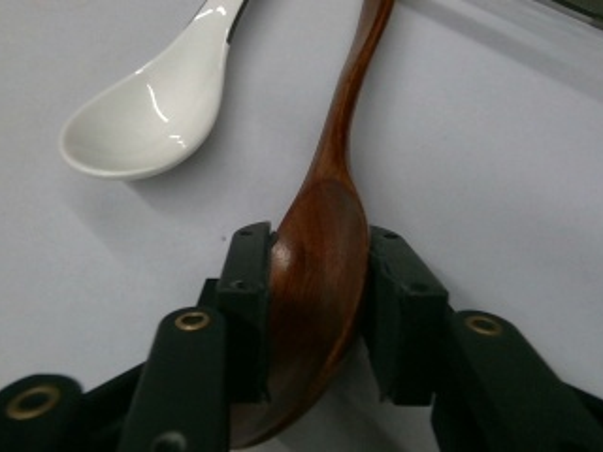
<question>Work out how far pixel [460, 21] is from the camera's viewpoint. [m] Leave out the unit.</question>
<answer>0.154</answer>
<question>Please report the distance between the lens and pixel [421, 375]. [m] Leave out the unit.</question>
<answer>0.071</answer>
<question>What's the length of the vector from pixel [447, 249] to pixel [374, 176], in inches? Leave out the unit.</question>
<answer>1.2</answer>
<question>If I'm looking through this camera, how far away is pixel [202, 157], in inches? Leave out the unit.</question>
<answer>5.3</answer>
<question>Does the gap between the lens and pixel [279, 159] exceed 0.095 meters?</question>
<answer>yes</answer>
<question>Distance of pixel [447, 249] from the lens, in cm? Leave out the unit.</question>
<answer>11.9</answer>
